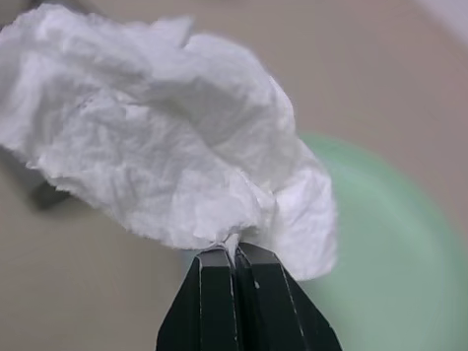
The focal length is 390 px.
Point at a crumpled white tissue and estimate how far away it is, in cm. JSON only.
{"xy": [161, 129], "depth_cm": 10.3}
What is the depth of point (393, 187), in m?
0.296
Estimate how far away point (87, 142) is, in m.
0.095
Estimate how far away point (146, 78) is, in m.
0.096
